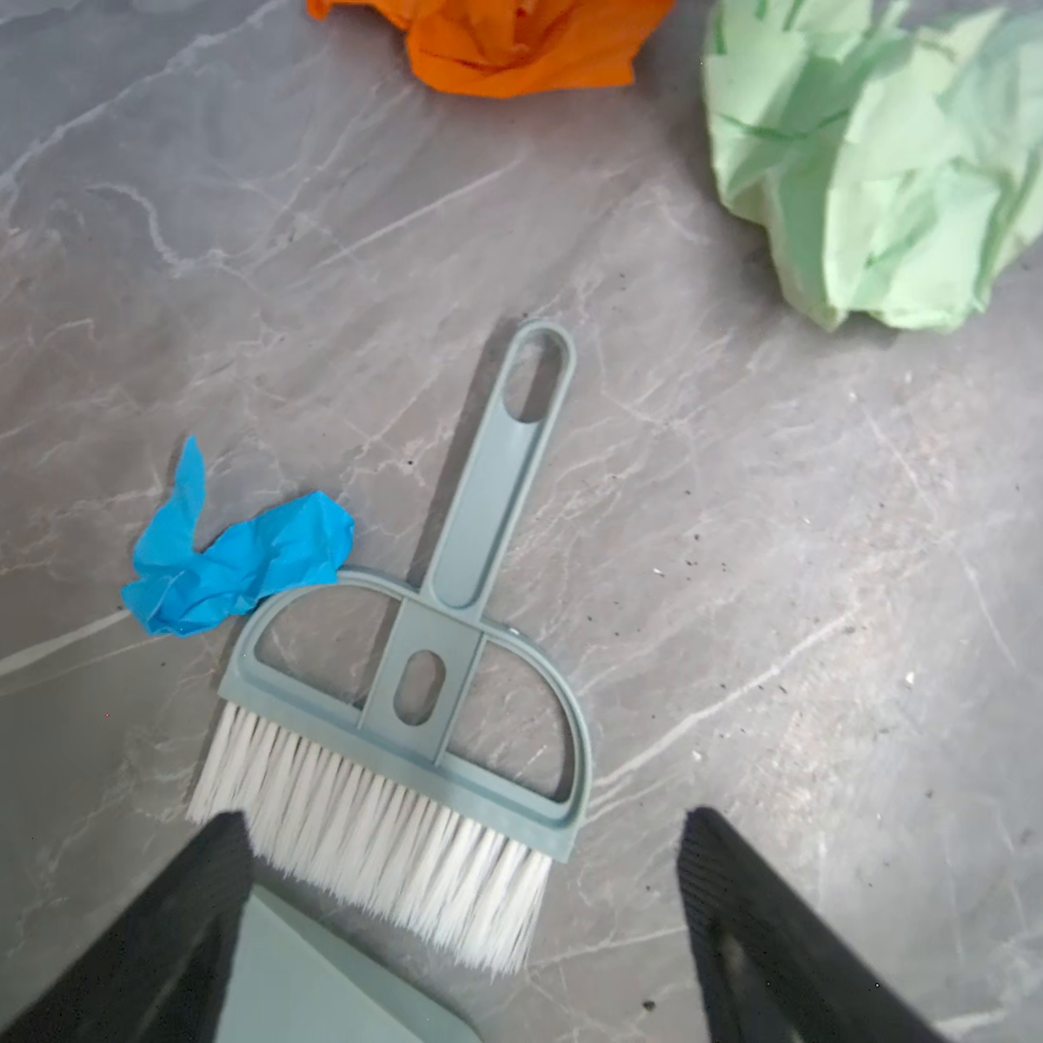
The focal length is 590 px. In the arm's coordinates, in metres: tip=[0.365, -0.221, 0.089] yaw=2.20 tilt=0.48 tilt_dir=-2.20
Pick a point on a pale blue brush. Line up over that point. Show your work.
Pale blue brush: at (420, 687)
Going straight down, the gripper lands at: (503, 696)
Offset right in the image ≈ -0.025 m
Offset up in the image ≈ 0.002 m
Image right, in the arm's axes = (cos(yaw), sin(yaw)) = (cos(2.20), sin(2.20)) = (-0.589, 0.808)
Image up, in the arm's axes = (-sin(yaw), cos(yaw)) = (-0.808, -0.589)
Move = offset right * image right + offset up * image up = -0.025 * (-0.589, 0.808) + 0.002 * (-0.808, -0.589) = (0.013, -0.021) m
New position = tip + move = (0.365, -0.221) + (0.013, -0.021) = (0.378, -0.242) m
Length of the move = sqrt(0.013^2 + (-0.021)^2) = 0.025 m
Lined up before moving (within 0.02 m)? 0.025 >= 0.02, so no
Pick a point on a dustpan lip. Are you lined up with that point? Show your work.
Dustpan lip: at (320, 985)
Going straight down, the gripper lands at: (503, 696)
Offset right in the image ≈ -0.054 m
Offset up in the image ≈ -0.079 m
Image right, in the arm's axes = (cos(yaw), sin(yaw)) = (cos(2.20), sin(2.20)) = (-0.589, 0.808)
Image up, in the arm's axes = (-sin(yaw), cos(yaw)) = (-0.808, -0.589)
Move = offset right * image right + offset up * image up = -0.054 * (-0.589, 0.808) + (-0.079) * (-0.808, -0.589) = (0.096, 0.003) m
New position = tip + move = (0.365, -0.221) + (0.096, 0.003) = (0.461, -0.218) m
Length of the move = sqrt(0.096^2 + 0.003^2) = 0.096 m
Lined up (within 0.02 m)? 0.096 >= 0.02, so no
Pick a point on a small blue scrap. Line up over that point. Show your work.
Small blue scrap: at (231, 563)
Going straight down, the gripper lands at: (503, 696)
Offset right in the image ≈ -0.079 m
Offset up in the image ≈ 0.036 m
Image right, in the arm's axes = (cos(yaw), sin(yaw)) = (cos(2.20), sin(2.20)) = (-0.589, 0.808)
Image up, in the arm's axes = (-sin(yaw), cos(yaw)) = (-0.808, -0.589)
Move = offset right * image right + offset up * image up = -0.079 * (-0.589, 0.808) + 0.036 * (-0.808, -0.589) = (0.017, -0.085) m
New position = tip + move = (0.365, -0.221) + (0.017, -0.085) = (0.382, -0.306) m
Length of the move = sqrt(0.017^2 + (-0.085)^2) = 0.087 m
Lined up before moving (within 0.02 m)? 0.087 >= 0.02, so no
